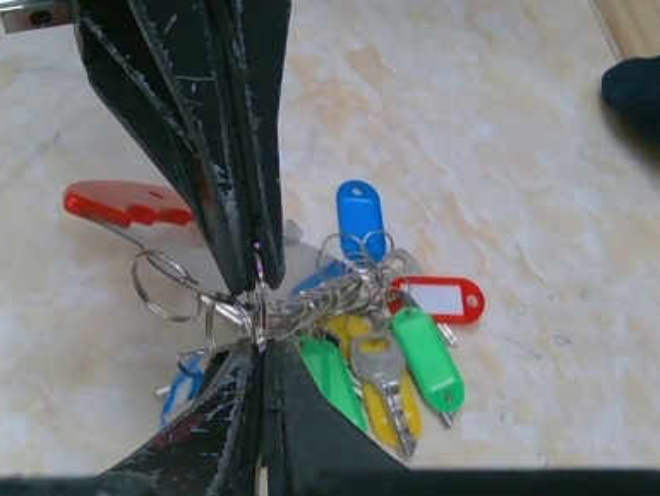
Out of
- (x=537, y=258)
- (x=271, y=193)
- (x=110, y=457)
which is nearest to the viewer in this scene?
(x=271, y=193)

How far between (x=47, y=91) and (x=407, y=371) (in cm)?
20.6

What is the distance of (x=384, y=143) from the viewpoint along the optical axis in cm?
36.9

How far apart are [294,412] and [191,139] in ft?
0.27

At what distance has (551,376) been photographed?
1.063 ft

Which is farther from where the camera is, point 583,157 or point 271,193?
point 583,157

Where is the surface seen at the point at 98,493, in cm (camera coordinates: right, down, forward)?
(-1.2, 1.2, 3.3)

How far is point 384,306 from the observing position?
299 mm

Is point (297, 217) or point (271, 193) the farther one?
point (297, 217)

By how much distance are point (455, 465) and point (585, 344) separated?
0.355 ft

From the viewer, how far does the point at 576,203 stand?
402 millimetres

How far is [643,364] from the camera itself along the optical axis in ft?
1.15

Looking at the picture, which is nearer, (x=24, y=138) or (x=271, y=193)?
(x=271, y=193)

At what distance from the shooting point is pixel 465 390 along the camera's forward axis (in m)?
0.30

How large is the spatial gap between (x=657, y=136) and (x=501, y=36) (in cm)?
12.1

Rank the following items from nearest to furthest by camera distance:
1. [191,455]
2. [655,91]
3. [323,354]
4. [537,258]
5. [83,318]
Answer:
[191,455] → [83,318] → [323,354] → [537,258] → [655,91]

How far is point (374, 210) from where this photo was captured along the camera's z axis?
0.33 metres

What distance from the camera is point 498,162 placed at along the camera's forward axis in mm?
396

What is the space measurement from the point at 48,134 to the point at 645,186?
1.165 feet

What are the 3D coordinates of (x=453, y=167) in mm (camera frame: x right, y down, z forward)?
(68, -44, 379)

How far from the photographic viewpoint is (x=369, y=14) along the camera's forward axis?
0.43 meters

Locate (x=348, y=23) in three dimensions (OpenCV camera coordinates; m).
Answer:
(0.011, -0.137, 0.414)
